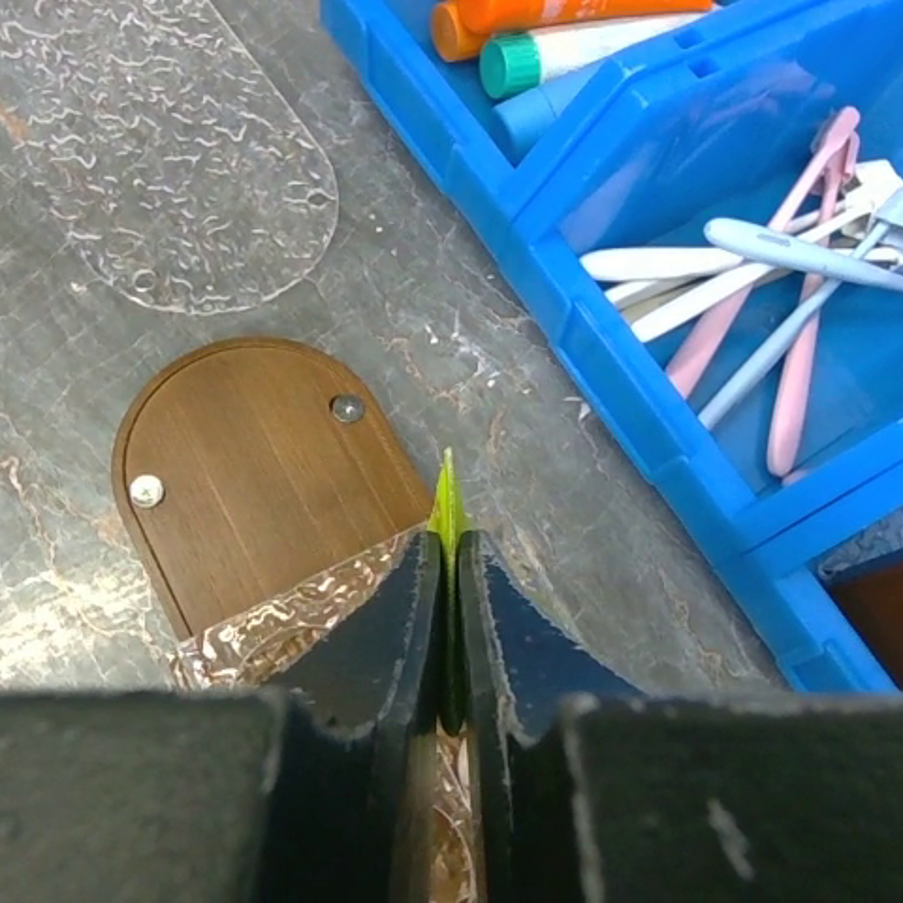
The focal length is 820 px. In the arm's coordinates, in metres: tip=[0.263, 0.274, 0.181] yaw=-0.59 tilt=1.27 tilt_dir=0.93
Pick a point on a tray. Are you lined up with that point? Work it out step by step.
Tray: pixel (249, 473)
Where the gripper would land if lowered straight down: (381, 665)
Gap right in the image: about -0.052 m
Gap up in the image: about 0.064 m
Image right, in the arm's axes = (cos(yaw), sin(yaw)) = (cos(-0.59), sin(-0.59)) = (0.831, -0.556)
Image up, in the arm's axes = (-sin(yaw), cos(yaw)) = (0.556, 0.831)
Move = gap right * image right + gap up * image up = -0.052 * (0.831, -0.556) + 0.064 * (0.556, 0.831) = (-0.008, 0.082) m
New position = tip + move = (0.263, 0.274) + (-0.008, 0.082) = (0.255, 0.356) m
Length of the move = sqrt((-0.008)^2 + 0.082^2) = 0.082 m
Lined up (within 0.02 m)? 0.082 >= 0.02, so no
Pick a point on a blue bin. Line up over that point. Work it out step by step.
Blue bin: pixel (644, 356)
Where the gripper would land if lowered straight down: (381, 665)
Gap right in the image: about 0.090 m
Gap up in the image: about 0.107 m
Image right, in the arm's axes = (cos(yaw), sin(yaw)) = (cos(-0.59), sin(-0.59)) = (0.831, -0.556)
Image up, in the arm's axes = (-sin(yaw), cos(yaw)) = (0.556, 0.831)
Move = gap right * image right + gap up * image up = 0.090 * (0.831, -0.556) + 0.107 * (0.556, 0.831) = (0.134, 0.039) m
New position = tip + move = (0.263, 0.274) + (0.134, 0.039) = (0.397, 0.313) m
Length of the move = sqrt(0.134^2 + 0.039^2) = 0.140 m
Lined up before moving (within 0.02 m)? 0.140 >= 0.02, so no
